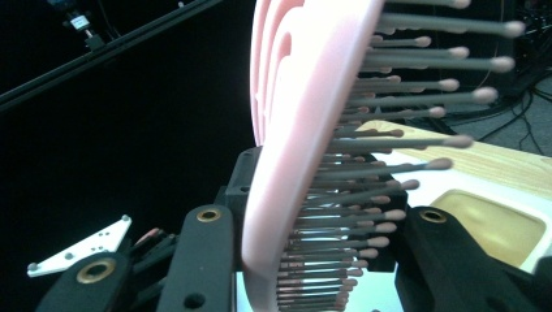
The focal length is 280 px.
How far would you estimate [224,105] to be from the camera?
1.110m

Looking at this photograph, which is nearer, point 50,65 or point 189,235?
point 189,235

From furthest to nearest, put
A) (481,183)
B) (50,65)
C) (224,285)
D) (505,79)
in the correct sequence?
(505,79) → (50,65) → (481,183) → (224,285)

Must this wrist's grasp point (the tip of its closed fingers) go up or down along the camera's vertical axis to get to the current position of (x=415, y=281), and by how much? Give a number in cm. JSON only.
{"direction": "down", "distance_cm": 2.4}

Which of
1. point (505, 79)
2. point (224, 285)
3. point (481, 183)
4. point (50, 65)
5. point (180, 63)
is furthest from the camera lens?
point (505, 79)

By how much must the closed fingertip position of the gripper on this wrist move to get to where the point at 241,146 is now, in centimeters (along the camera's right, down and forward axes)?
(-15.2, -4.6, 108.6)

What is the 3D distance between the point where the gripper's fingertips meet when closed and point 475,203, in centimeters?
21.7

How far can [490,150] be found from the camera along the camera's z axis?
43.9 centimetres

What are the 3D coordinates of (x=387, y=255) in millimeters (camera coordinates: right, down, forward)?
(31, 28, 79)

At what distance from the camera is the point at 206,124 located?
109.4 centimetres

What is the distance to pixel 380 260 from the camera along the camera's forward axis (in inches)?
3.14

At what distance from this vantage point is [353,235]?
76 millimetres

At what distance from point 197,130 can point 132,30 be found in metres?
0.391

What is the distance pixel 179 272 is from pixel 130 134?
1021 millimetres

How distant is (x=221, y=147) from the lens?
1.154 meters

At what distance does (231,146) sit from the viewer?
1.174 metres

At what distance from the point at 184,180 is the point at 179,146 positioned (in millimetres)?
138

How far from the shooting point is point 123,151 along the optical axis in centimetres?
95.5

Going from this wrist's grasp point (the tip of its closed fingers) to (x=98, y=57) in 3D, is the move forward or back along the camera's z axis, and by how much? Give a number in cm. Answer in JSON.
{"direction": "forward", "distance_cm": 72.7}

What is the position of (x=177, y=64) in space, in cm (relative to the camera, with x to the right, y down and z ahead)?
(-33.9, -31.7, 98.0)

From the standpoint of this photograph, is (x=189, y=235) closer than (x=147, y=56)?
Yes

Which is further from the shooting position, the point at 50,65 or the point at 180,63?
the point at 180,63

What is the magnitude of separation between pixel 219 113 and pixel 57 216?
0.628 metres

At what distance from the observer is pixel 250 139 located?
1.213m

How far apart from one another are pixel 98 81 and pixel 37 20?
20.7cm

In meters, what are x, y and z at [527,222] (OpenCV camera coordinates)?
(0.192, 0.051, 0.213)
